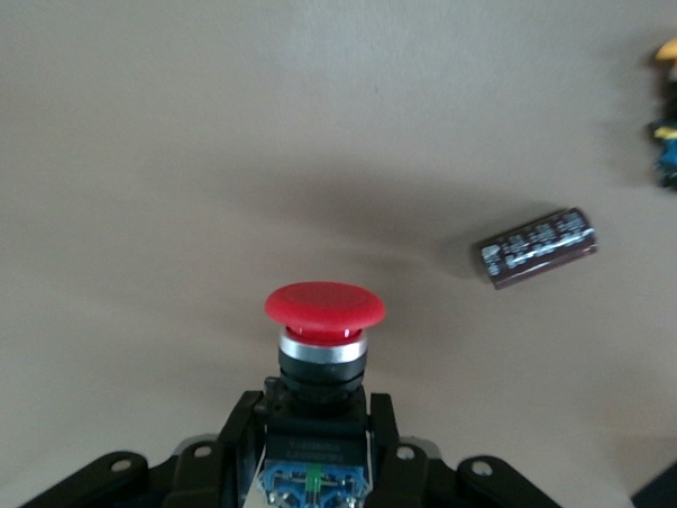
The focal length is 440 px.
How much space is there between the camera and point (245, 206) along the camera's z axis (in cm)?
28.6

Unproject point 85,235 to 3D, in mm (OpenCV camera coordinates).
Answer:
(-177, -13, 307)

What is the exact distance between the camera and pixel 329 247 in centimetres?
28.9

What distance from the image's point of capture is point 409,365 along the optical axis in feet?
1.019

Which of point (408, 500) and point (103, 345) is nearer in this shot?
point (408, 500)

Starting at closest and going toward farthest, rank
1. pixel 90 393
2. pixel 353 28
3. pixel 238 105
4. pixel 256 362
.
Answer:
pixel 353 28 → pixel 238 105 → pixel 256 362 → pixel 90 393

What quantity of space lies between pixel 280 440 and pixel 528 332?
0.694ft

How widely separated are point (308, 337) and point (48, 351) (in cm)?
30.1

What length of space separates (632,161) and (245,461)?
26.0 centimetres

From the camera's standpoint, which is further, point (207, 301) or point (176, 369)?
point (176, 369)

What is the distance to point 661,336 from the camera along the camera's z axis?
0.921 feet

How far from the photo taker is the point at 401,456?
0.372 ft

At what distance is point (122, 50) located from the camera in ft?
0.865

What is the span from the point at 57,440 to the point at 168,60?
12.98 inches

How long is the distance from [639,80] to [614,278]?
0.385 ft

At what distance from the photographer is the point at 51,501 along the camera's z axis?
0.098 meters

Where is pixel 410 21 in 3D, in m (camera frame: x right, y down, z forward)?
(0.040, -0.128, 0.241)

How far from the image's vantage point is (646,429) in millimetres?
305

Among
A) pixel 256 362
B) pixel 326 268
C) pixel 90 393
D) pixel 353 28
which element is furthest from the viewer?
pixel 90 393

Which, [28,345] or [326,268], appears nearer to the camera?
[326,268]

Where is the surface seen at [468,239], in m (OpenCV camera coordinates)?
(0.083, -0.009, 0.275)

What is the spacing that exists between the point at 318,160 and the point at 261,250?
72mm

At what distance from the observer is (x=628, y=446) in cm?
31.1
